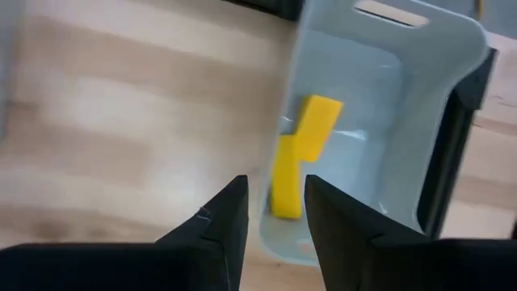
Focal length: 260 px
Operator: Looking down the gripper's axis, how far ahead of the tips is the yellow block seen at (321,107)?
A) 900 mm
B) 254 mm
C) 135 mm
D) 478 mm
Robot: C
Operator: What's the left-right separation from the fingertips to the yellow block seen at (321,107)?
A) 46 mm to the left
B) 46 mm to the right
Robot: B
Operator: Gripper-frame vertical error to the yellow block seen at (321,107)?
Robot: 4 mm up
